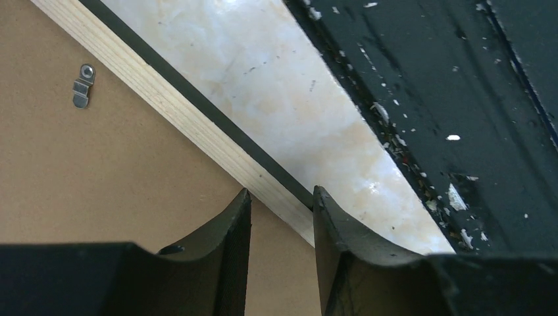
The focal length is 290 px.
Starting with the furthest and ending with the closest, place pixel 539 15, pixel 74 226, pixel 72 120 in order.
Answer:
1. pixel 74 226
2. pixel 72 120
3. pixel 539 15

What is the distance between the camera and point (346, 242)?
0.263ft

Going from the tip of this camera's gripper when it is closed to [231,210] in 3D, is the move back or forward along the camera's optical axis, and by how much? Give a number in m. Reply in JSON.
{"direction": "back", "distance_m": 0.040}

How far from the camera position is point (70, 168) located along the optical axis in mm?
159

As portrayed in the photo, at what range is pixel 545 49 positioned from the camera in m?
0.12

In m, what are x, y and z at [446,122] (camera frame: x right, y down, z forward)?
(0.082, -0.018, 0.143)

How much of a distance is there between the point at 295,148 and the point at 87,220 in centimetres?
13.4

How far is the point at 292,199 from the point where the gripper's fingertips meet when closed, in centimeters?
0.6

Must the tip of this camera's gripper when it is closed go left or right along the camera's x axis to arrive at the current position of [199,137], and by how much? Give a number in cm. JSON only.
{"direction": "left", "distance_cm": 4.3}

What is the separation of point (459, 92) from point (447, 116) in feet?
0.04

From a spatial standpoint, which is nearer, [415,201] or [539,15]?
[539,15]

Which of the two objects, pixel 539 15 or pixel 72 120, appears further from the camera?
pixel 72 120

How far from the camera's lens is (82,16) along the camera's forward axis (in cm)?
13.0

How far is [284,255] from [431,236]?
3.46 inches

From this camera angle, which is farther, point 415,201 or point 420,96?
point 415,201

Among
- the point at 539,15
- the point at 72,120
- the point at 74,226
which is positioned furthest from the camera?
the point at 74,226

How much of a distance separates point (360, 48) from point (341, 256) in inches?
3.95

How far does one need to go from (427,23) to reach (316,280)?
14.6cm

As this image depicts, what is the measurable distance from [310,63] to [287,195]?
0.225 ft

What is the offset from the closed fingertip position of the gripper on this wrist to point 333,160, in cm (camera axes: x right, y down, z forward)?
(2.8, -1.8, 0.8)

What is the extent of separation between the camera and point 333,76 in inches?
5.62

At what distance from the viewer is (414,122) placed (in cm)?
14.4

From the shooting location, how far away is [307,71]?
0.14 m

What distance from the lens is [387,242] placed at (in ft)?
0.26

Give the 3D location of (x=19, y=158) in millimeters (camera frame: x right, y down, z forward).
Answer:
(-150, 1, 159)

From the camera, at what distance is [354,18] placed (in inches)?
5.16

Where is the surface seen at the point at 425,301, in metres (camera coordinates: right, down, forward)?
(0.021, 0.021, 0.041)
